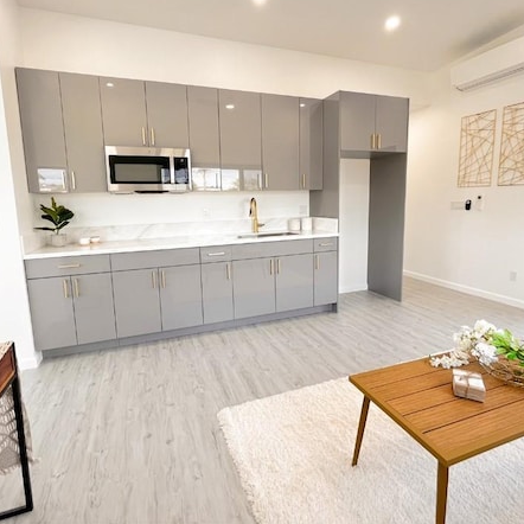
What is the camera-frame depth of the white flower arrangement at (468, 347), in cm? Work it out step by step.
Edge pixels: (429, 356), (495, 349)
True size across the view ~ 33.4 cm
Apparent size = sqrt((495 - 429)**2 + (356 - 349)**2) = 66 px
Focal length ~ 320 px
Depth = focal length * true size / apparent size = 320 * 33.4 / 66 = 161.9 cm
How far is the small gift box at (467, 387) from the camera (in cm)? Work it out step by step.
Edge pixels: (453, 369), (483, 401)
True size across the view ~ 18.5 cm
Apparent size = sqrt((483 - 453)**2 + (401 - 369)**2) = 44 px
Depth = focal length * true size / apparent size = 320 * 18.5 / 44 = 134.5 cm
